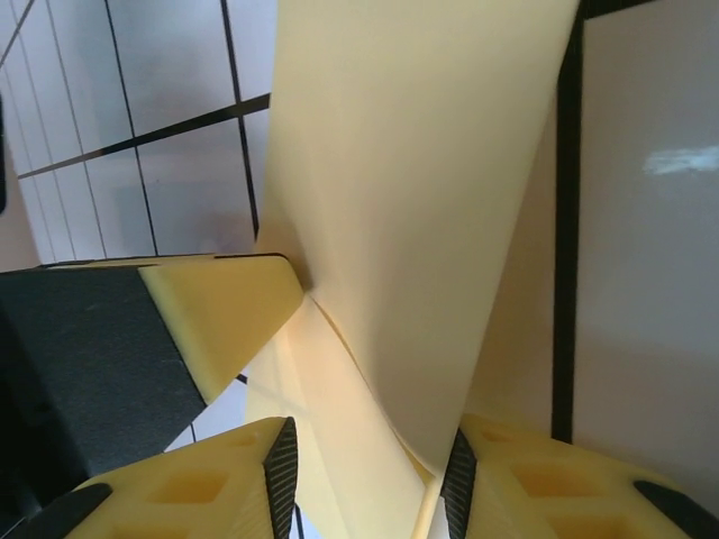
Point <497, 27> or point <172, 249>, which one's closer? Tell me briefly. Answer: Point <497, 27>, I think.
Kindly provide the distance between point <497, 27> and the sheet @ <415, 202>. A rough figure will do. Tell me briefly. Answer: Somewhere around 3 centimeters.
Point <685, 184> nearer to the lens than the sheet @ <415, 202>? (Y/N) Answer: Y
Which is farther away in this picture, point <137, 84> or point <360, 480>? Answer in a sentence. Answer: The more distant is point <137, 84>.
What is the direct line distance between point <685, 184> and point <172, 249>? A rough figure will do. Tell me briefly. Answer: About 20 centimeters, straight-line.
